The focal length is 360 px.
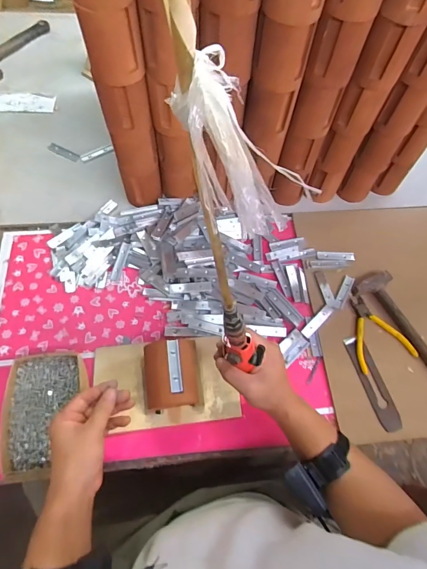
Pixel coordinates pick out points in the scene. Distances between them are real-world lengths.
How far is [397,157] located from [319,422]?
1.747ft

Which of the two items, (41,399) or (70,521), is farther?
(41,399)

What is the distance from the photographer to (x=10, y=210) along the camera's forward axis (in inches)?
29.96

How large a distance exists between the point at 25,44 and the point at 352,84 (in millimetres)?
865

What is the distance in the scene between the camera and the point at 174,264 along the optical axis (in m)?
0.692

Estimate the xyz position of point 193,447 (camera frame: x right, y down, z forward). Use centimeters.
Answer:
(-3.1, 26.1, 58.8)

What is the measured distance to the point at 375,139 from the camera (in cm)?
64.5

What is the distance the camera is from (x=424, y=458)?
3.621 feet

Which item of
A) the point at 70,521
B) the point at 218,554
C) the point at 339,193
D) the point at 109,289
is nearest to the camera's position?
the point at 218,554

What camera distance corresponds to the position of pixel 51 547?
42.0 centimetres

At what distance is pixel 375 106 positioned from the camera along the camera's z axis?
58.0 cm

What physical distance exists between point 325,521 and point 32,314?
0.577m

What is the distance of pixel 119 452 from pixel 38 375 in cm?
18.0

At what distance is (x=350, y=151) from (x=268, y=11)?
313 millimetres

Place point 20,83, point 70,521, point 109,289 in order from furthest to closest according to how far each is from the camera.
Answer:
point 20,83 → point 109,289 → point 70,521

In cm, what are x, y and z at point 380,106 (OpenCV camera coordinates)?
(27.9, -29.8, 58.1)

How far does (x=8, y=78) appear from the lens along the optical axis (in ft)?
2.926

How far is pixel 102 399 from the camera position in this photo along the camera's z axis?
503 millimetres

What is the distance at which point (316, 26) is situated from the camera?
46.0cm

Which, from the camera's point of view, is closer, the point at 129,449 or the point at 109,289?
the point at 129,449

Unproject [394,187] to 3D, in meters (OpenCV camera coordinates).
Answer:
(0.408, -0.218, 0.789)

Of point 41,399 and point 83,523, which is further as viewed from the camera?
point 41,399

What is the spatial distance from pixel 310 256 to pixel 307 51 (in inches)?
14.45
